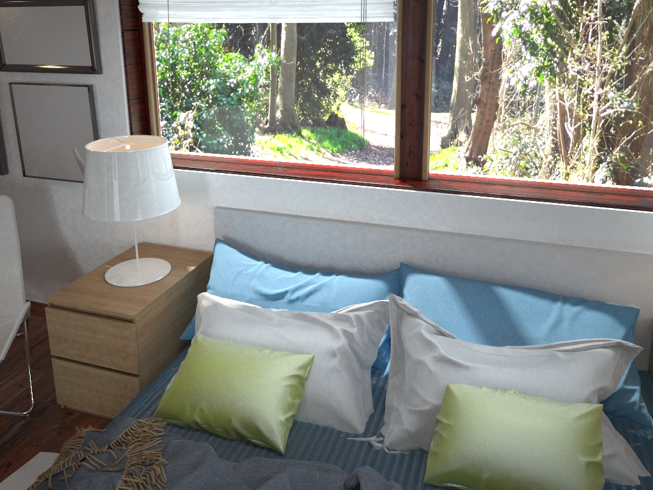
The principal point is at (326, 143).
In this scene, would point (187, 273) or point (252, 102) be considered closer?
point (187, 273)

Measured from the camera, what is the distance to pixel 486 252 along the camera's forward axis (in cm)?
222

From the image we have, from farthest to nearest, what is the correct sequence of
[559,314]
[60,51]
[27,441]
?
[60,51], [27,441], [559,314]

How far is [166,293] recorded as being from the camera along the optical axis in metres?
2.31

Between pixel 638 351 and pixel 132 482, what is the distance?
1573 mm

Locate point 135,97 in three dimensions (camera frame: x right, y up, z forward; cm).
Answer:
(-94, 23, 273)

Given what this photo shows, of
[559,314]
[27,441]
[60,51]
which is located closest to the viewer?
[559,314]

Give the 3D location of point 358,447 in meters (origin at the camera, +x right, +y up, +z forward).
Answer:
(0.10, -0.95, 1.73)

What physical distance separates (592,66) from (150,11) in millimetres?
1946

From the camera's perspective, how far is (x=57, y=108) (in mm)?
2772

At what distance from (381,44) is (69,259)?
2.04m

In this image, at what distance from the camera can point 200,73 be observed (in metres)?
2.67

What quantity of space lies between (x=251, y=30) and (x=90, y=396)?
5.55ft

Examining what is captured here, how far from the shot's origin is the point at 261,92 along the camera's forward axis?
8.50 feet

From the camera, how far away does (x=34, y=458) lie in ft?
6.77

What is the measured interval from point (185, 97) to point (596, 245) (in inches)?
75.8

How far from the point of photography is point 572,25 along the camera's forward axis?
83.1 inches

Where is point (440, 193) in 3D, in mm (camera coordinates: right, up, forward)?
(470, -201, 2285)

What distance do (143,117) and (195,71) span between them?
0.38 metres

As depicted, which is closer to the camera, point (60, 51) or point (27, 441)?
point (27, 441)

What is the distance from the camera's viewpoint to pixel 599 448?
155cm

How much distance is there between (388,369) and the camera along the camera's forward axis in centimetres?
207
